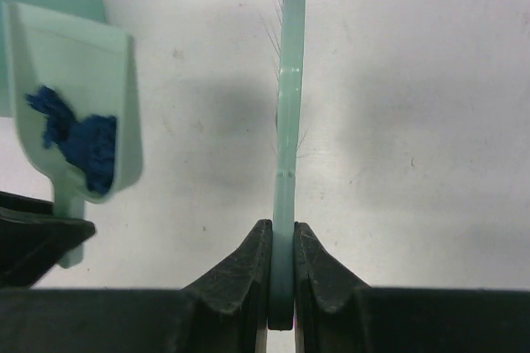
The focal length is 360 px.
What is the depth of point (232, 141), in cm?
43.1
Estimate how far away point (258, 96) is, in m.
0.418
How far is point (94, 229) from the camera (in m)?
0.304
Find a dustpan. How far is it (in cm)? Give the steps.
Pixel: (74, 56)
Opposite edges: (67, 15), (82, 217)
Size in the image = sqrt((82 - 67)^2 + (217 - 15)^2) = 203 px
Physical size: about 15.5 cm
Distance from the camera = focal length * physical size / size in the image = 360 * 15.5 / 203 = 27.5 cm
